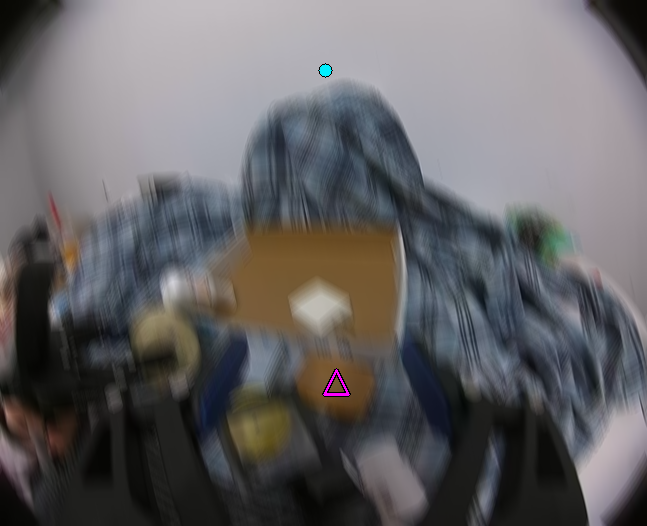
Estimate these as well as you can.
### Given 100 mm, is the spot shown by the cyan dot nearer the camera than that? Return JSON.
{"answer": false}

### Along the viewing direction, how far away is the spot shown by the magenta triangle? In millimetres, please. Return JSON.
{"answer_mm": 183}

